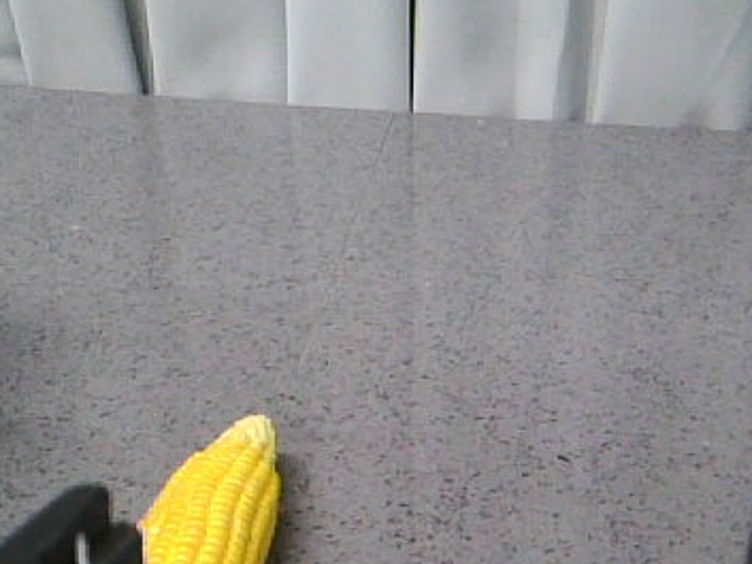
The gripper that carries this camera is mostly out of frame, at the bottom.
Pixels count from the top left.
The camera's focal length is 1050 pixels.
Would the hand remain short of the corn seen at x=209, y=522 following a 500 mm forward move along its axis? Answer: No
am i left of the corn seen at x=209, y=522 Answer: No
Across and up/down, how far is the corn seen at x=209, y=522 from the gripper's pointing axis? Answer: 73 mm to the left / 129 mm down
